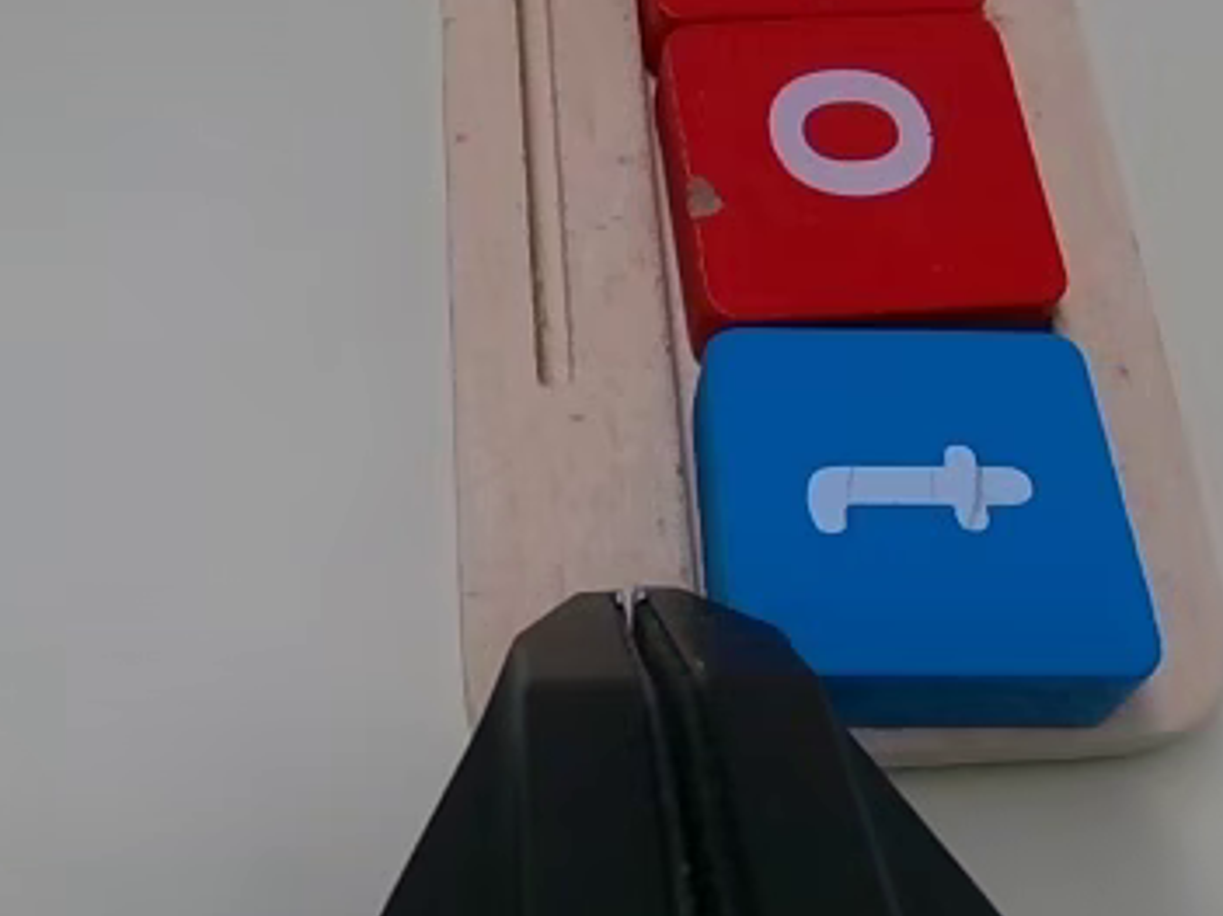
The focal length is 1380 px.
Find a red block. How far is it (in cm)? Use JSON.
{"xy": [848, 158], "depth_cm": 12.6}
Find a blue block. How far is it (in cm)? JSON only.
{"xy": [911, 506], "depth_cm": 11.0}
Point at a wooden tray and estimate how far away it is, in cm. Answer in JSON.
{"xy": [569, 360], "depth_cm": 12.6}
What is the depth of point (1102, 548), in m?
0.109
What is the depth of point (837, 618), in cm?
10.6
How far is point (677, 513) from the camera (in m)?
0.118
